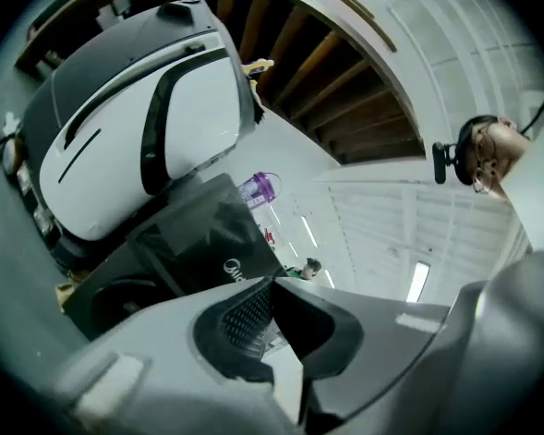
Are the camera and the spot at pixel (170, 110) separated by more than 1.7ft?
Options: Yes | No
No
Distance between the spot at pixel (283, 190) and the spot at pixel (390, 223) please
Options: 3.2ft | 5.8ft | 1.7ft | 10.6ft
5.8ft
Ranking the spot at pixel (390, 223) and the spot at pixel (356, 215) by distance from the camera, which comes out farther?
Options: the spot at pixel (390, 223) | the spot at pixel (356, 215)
the spot at pixel (356, 215)
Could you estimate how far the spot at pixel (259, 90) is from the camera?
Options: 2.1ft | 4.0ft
4.0ft
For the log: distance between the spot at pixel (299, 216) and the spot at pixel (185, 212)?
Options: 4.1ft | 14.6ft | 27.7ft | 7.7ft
14.6ft
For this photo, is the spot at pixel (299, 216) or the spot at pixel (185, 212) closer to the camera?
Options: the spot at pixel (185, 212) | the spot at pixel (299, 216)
the spot at pixel (185, 212)
